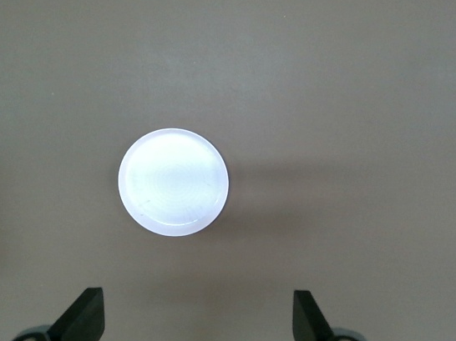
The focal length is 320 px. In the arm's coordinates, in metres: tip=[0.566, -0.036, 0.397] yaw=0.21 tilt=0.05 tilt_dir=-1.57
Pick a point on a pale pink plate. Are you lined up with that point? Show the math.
Pale pink plate: at (173, 183)
Where the gripper would land: (216, 178)
Error right in the picture: about -0.073 m
Error up in the picture: about -0.007 m
Picture right, in the arm's axes = (cos(yaw), sin(yaw)) = (cos(0.21), sin(0.21)) = (0.978, 0.208)
Picture up, in the arm's axes = (-sin(yaw), cos(yaw)) = (-0.208, 0.978)
Move = error right * picture right + error up * picture up = -0.073 * (0.978, 0.208) + (-0.007) * (-0.208, 0.978) = (-0.070, -0.022) m
New position = tip + move = (0.566, -0.036) + (-0.070, -0.022) = (0.496, -0.058) m
Length of the move = sqrt((-0.070)^2 + (-0.022)^2) = 0.073 m
Lined up (within 0.02 m)? 0.073 >= 0.02, so no
